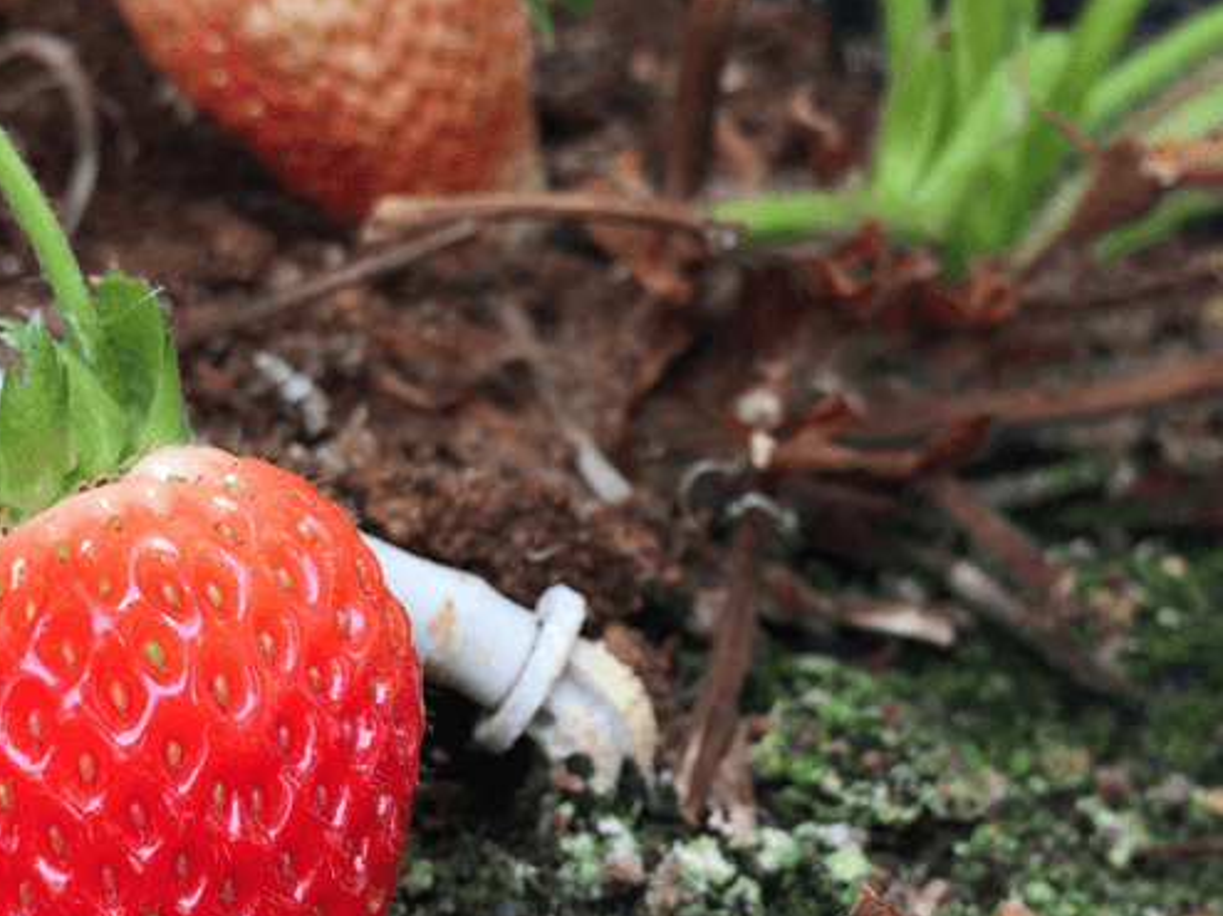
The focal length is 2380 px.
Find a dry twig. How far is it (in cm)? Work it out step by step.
Location: (726, 664)
Opposite edges: (689, 820), (761, 498)
Size in the image = √((761 - 689)² + (820 - 498)²) = 330 px
Physical size ≈ 2.3 cm
Distance from the camera = focal length × physical size / size in the image = 2380 × 2.3 / 330 = 16.6 cm
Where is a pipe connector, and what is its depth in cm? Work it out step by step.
Location: (526, 667)
Opposite edges: (367, 540), (652, 761)
Size in the image = √((652 - 367)² + (761 - 540)²) = 361 px
Physical size ≈ 2.3 cm
Distance from the camera = focal length × physical size / size in the image = 2380 × 2.3 / 361 = 15.2 cm
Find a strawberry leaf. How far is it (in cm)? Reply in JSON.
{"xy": [63, 407], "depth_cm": 13.2}
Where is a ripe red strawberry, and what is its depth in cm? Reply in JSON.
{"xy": [112, 800], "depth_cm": 12.6}
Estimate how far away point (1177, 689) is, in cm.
17.9
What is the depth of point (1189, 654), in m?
0.180
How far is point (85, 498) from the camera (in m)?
0.132
